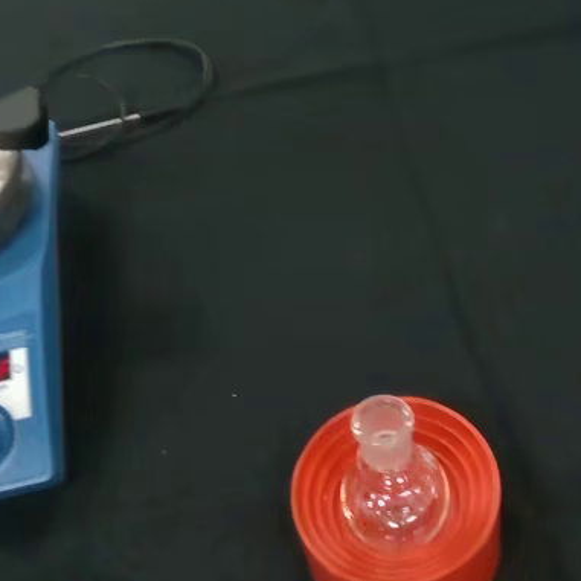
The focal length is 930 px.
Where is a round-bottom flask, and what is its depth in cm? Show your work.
Pixel: (389, 488)
Opposite edges: (345, 480), (436, 461)
Size in pixels = sqrt((436 - 345)^2 + (480 - 461)^2) = 93 px
True size ≈ 4.2 cm
Distance from the camera = focal length * true size / size in pixels = 930 * 4.2 / 93 = 42.0 cm
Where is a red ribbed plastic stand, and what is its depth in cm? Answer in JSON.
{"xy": [406, 569], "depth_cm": 40.2}
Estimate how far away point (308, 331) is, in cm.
55.7
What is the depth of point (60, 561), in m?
0.469
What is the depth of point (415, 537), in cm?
41.7
